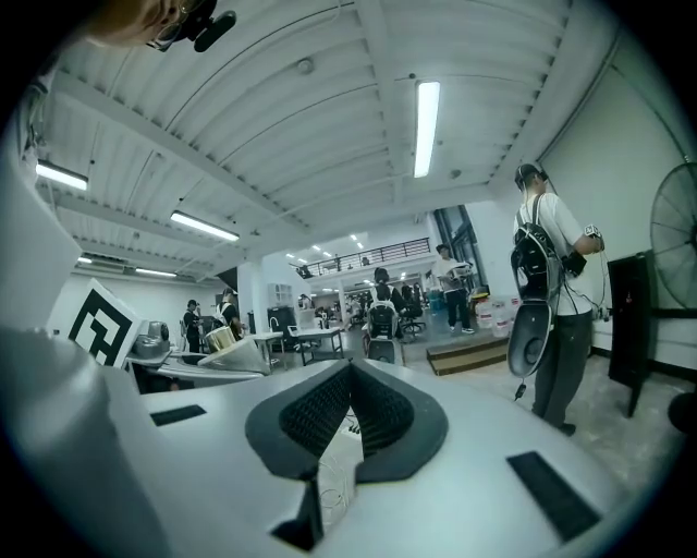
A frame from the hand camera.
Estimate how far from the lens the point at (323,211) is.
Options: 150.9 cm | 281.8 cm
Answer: 281.8 cm
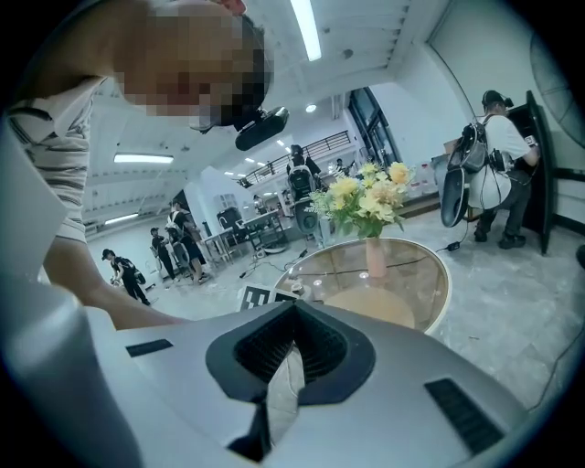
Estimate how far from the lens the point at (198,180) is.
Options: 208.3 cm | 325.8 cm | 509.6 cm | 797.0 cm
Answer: 325.8 cm
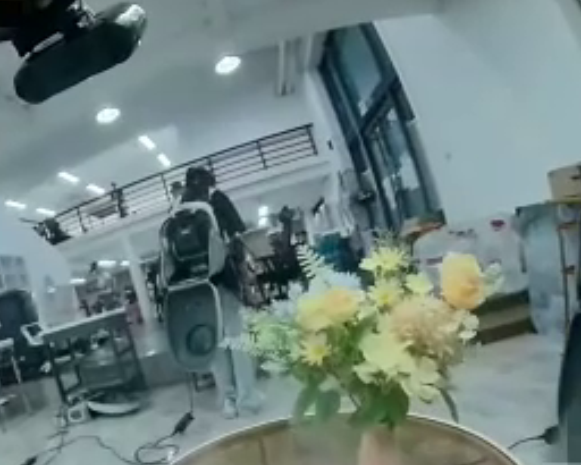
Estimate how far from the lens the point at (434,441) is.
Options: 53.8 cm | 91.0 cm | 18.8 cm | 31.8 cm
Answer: 53.8 cm
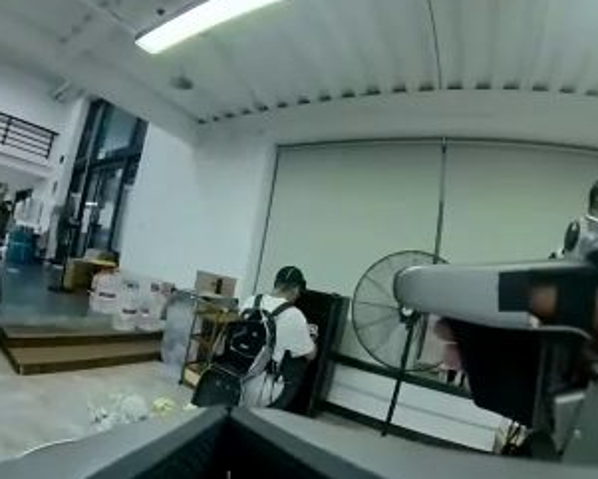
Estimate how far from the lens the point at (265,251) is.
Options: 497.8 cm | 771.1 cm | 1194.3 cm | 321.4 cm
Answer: 321.4 cm
